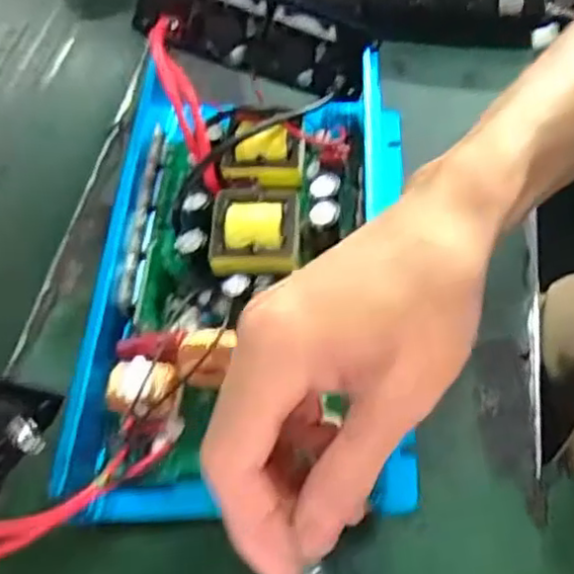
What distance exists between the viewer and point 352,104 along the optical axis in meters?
0.437

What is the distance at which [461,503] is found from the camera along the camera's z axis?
12.46 inches

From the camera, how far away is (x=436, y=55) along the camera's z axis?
0.476 m

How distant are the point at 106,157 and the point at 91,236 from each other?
0.058m

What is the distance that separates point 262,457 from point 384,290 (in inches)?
2.69

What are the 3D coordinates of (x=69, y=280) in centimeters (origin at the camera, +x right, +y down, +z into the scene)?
(-12.5, -0.5, 41.8)

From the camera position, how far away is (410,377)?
0.712 feet

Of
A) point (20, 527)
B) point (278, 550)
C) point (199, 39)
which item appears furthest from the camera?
point (199, 39)

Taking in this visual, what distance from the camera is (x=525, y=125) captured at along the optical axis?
0.814 ft

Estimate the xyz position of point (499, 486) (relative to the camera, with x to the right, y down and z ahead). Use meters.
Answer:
(0.106, 0.100, 0.317)

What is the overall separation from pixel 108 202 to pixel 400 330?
0.279 metres

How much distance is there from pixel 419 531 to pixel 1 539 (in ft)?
0.579

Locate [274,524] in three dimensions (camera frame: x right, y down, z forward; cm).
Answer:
(-0.3, 7.9, 22.4)

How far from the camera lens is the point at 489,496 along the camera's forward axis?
0.315 meters

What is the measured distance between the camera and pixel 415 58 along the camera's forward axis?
1.549ft

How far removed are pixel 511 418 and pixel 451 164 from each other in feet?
0.518

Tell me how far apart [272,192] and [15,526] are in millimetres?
197

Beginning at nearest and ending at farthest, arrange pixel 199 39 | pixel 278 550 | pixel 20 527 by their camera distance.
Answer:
pixel 278 550, pixel 20 527, pixel 199 39

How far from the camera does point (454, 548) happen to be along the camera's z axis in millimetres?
306

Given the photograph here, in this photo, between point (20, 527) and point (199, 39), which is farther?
point (199, 39)

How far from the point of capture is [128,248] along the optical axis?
1.217 feet
